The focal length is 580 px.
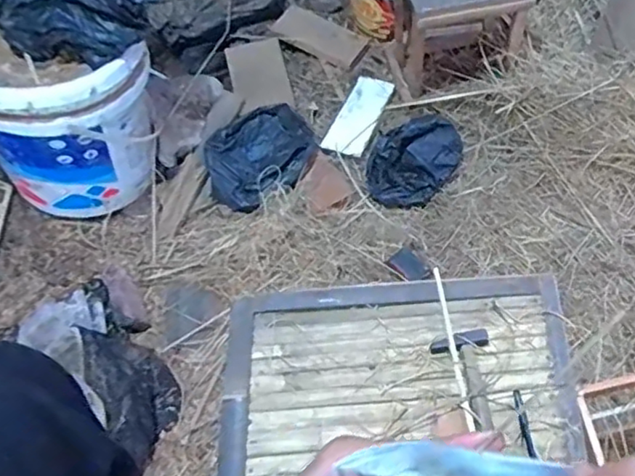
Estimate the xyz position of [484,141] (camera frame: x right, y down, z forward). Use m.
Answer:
(0.380, -0.216, 1.262)

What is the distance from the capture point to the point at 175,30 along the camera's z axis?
4.754 ft

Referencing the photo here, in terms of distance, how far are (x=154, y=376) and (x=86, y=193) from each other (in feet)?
1.225

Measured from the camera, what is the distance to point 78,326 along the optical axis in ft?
3.549

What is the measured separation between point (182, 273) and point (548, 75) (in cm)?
86.8

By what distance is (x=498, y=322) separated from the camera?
2.266 feet

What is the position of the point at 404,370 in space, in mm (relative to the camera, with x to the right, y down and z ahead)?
(107, 157, 684)

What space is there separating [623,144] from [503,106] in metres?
0.277

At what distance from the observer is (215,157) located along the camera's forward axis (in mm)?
1277

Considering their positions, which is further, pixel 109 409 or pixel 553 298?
pixel 109 409

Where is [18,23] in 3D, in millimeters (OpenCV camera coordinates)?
(-428, -321, 992)

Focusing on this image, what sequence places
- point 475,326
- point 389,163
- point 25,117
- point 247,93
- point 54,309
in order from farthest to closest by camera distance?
point 247,93, point 389,163, point 54,309, point 25,117, point 475,326

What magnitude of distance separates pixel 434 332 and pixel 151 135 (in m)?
0.709

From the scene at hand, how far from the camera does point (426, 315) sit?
27.86 inches

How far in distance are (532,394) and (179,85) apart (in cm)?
102.3

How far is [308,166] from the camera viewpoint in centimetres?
125.0

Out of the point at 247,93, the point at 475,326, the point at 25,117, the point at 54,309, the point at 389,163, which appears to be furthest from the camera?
the point at 247,93

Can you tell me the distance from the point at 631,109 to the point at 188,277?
95.7 cm

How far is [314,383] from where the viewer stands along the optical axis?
27.52 inches

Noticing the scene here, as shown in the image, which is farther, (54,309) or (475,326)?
(54,309)

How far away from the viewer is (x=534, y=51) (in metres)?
1.259

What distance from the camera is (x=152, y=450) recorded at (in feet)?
3.294

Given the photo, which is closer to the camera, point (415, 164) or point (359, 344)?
point (359, 344)
